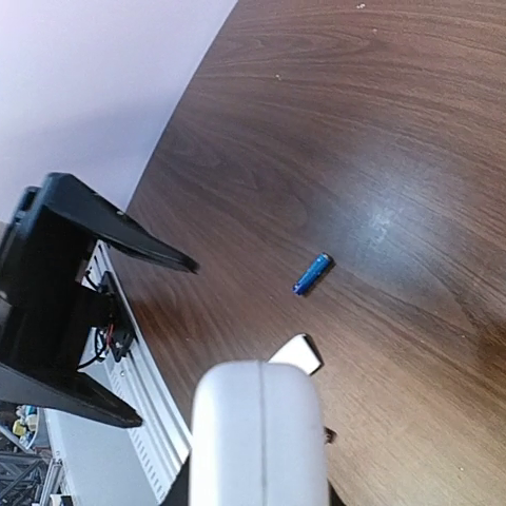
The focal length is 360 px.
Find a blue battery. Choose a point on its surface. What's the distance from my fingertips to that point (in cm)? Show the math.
Where the fingertips would meet: at (250, 442), depth ≈ 9.2 cm
Blue battery: at (322, 263), depth ≈ 29.6 cm
Ahead = object depth − fingertip depth = 29.6 − 9.2 = 20.4 cm
Right of the fingertips ≈ 6.3 cm
Down from the fingertips ≈ -4.4 cm
Straight-line distance = √(ahead² + right² + down²) = √(20.4² + 6.3² + (-4.4)²) = 21.8 cm
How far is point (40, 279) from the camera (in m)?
0.17
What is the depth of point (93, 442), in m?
0.57
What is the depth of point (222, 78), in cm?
52.9
